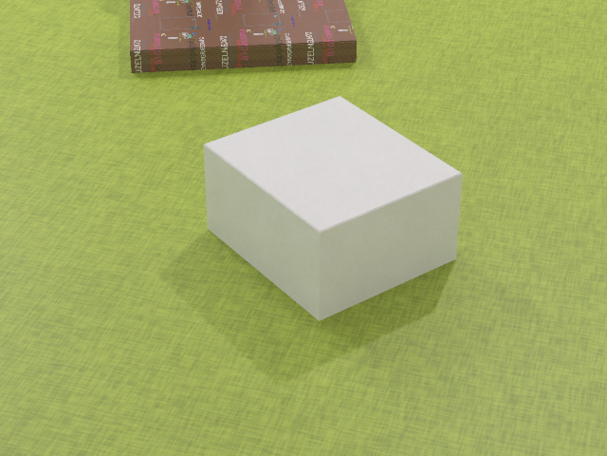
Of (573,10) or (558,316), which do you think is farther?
(573,10)

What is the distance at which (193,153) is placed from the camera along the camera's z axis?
3.266 ft

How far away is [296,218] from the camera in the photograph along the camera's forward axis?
0.808m

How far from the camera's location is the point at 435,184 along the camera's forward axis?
0.835 metres

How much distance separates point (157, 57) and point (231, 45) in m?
0.061

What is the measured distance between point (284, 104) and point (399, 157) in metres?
0.217

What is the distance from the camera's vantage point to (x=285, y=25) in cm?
113.2

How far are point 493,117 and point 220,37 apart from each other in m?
0.238

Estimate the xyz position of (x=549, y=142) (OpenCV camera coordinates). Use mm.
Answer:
(184, -64, 1010)

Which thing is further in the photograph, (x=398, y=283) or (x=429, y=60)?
(x=429, y=60)

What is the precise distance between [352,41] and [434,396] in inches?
16.57

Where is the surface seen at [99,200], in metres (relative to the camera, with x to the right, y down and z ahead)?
(-0.143, -0.019, 0.942)

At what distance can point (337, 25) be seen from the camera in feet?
3.713

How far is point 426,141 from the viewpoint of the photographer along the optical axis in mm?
1011

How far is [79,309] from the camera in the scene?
0.838m

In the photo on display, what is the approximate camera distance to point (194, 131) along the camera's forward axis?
3.354 feet

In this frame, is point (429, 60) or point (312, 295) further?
point (429, 60)
